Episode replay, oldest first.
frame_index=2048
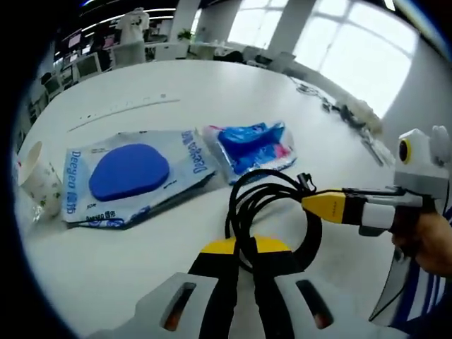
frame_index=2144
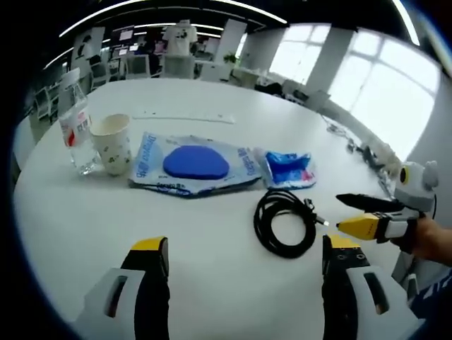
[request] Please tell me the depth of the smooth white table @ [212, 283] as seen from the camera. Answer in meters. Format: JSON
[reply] {"answer_m": 0.131}
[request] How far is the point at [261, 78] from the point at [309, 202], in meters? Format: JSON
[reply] {"answer_m": 2.805}
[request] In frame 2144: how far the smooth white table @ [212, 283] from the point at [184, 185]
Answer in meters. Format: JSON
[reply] {"answer_m": 0.137}
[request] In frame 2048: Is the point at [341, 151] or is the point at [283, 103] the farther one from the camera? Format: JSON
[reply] {"answer": "point at [283, 103]"}
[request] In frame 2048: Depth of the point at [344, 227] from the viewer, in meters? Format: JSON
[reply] {"answer_m": 0.192}
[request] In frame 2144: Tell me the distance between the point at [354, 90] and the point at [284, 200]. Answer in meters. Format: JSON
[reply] {"answer_m": 2.535}
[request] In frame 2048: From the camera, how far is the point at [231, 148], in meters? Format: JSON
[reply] {"answer_m": 0.190}
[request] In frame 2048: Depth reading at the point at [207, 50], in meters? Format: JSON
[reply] {"answer_m": 2.203}
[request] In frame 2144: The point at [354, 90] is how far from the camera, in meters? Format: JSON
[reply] {"answer_m": 1.558}
